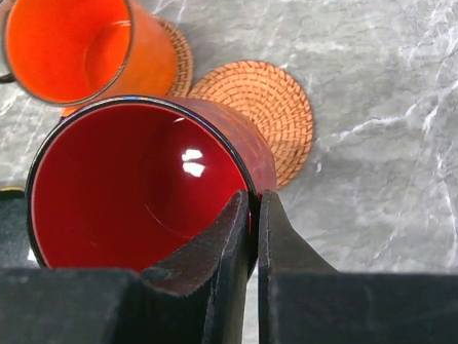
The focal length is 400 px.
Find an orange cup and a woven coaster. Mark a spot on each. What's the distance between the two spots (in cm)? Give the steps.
Orange cup: at (81, 44), depth ≈ 31.4 cm
Woven coaster: at (257, 88), depth ≈ 31.9 cm
Offset in the image plane ≈ 14.1 cm
Depth offset = 31.9 - 31.4 = 0.5 cm
Total distance = sqrt(offset in the image plane^2 + depth offset^2) = sqrt(14.1^2 + 0.5^2) = 14.1 cm
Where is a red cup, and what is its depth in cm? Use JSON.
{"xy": [136, 174], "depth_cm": 19.8}
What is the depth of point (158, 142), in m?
0.20
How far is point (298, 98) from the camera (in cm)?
31.4
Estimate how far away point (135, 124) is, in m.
0.18
